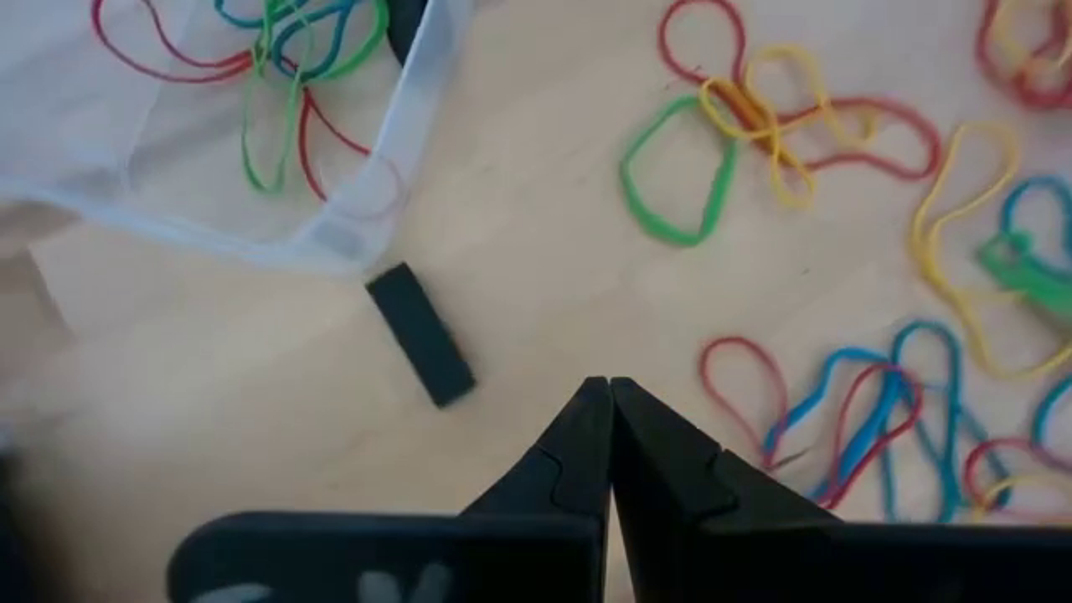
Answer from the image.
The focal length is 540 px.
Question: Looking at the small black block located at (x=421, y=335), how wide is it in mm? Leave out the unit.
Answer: 18

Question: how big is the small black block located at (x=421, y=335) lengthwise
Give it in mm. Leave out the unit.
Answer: 58

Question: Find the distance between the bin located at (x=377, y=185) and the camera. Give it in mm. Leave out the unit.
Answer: 232

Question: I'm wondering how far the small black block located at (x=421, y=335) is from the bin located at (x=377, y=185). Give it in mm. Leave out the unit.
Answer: 69

